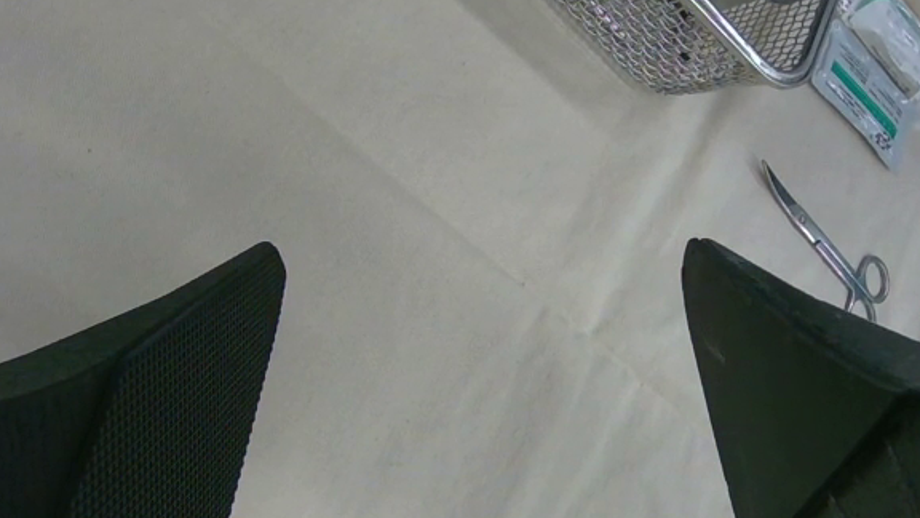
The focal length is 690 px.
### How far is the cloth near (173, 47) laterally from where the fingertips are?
Left: 9.9 cm

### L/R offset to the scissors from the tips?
Right: 21.2 cm

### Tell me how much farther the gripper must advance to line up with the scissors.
12.4 cm

